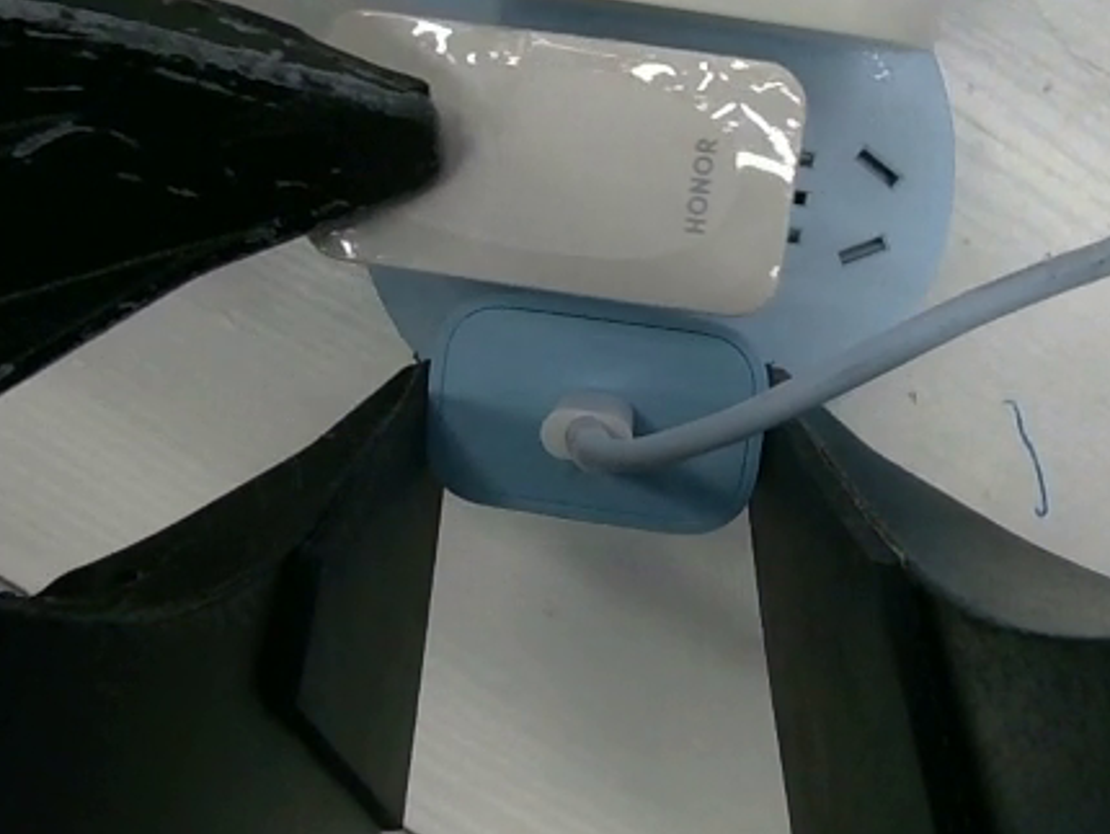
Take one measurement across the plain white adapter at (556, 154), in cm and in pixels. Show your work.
Actual size: about 2.8 cm
Endpoints: (538, 287), (573, 36)
Apparent size = sqrt((573 - 538)^2 + (287 - 36)^2) = 253 px
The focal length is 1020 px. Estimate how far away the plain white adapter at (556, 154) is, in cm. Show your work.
Depth = focal length * actual size / apparent size = 1020 * 2.8 / 253 = 11.3 cm
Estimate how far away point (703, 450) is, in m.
0.122
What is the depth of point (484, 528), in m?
0.204
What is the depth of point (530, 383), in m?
0.128
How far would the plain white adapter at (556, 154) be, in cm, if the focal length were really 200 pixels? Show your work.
Depth = focal length * actual size / apparent size = 200 * 2.8 / 253 = 2.2 cm
